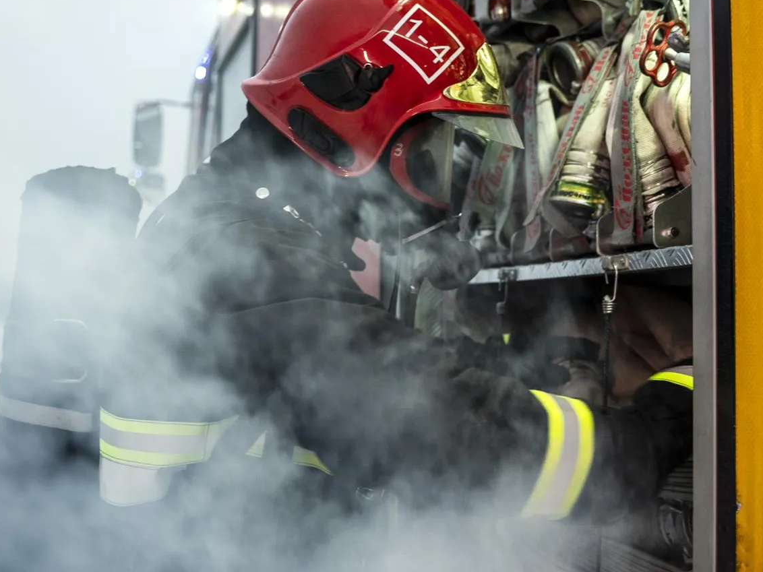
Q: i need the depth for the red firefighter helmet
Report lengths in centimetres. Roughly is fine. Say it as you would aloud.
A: One hundred forty-two centimetres.
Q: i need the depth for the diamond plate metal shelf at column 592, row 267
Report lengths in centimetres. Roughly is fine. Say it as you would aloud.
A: One hundred fifty-one centimetres.
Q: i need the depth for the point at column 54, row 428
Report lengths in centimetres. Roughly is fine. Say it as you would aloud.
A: One hundred thirty centimetres.
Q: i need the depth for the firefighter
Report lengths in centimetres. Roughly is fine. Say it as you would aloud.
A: One hundred fifteen centimetres.
